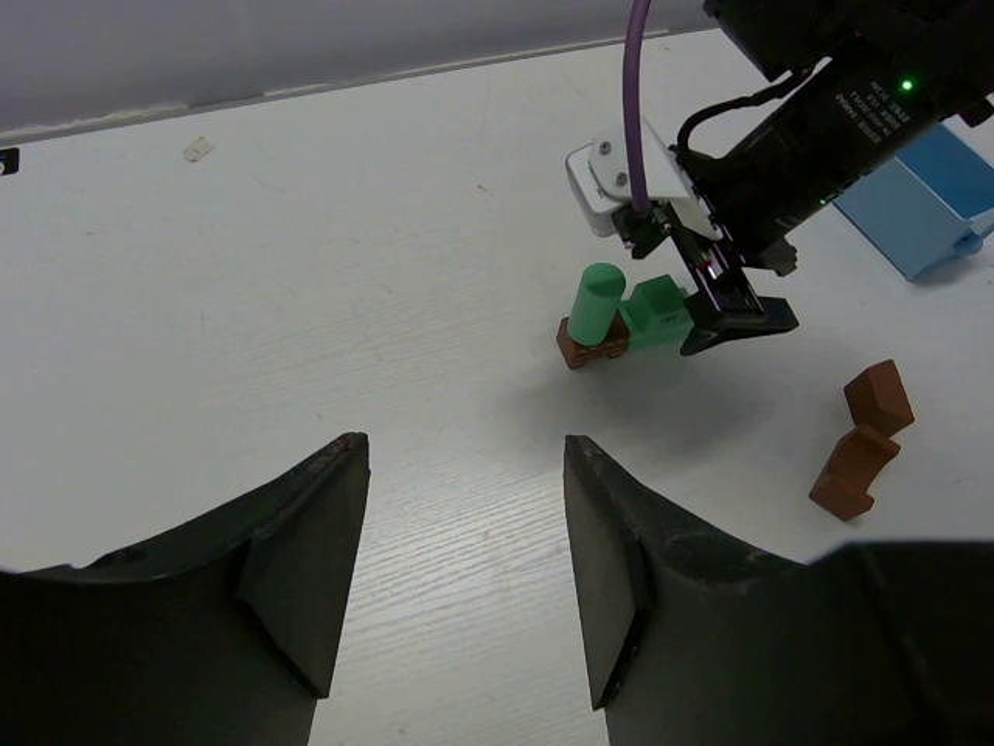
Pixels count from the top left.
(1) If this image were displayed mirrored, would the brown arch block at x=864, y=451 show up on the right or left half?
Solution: Left
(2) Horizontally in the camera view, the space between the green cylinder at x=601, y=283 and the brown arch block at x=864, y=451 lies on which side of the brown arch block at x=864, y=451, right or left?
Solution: Left
